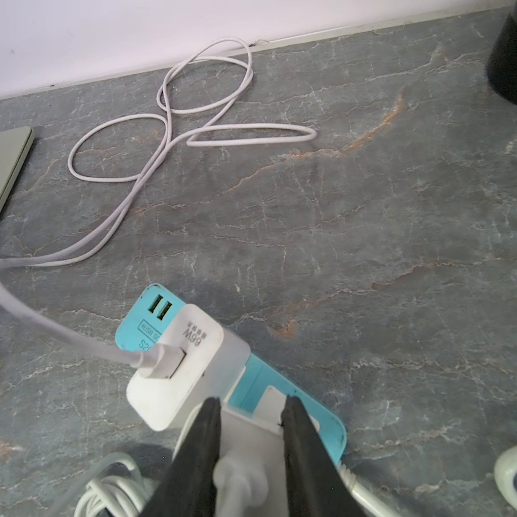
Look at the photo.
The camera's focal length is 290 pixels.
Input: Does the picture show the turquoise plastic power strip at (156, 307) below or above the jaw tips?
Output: The turquoise plastic power strip at (156, 307) appears above the jaw tips in the picture.
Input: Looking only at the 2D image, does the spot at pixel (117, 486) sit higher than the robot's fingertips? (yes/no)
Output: No.
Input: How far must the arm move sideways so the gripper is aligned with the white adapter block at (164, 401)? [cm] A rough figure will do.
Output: Probably 4 cm to the left.
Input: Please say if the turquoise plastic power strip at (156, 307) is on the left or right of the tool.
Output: That's left.
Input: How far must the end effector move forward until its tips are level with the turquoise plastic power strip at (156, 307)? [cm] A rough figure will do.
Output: Something like 11 cm.
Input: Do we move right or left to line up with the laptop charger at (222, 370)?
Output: Left!
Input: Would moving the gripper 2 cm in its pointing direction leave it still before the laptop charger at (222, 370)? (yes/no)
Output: Yes
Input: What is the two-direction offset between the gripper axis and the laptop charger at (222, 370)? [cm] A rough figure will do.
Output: To center the laptop charger at (222, 370) on the tool axis, the gripper moves 1 cm to the left and 3 cm down.
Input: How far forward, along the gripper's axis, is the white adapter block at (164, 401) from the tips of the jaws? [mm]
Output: The white adapter block at (164, 401): 26 mm.
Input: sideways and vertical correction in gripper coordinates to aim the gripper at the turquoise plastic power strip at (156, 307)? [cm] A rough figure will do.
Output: Move 7 cm to the left and 4 cm down.
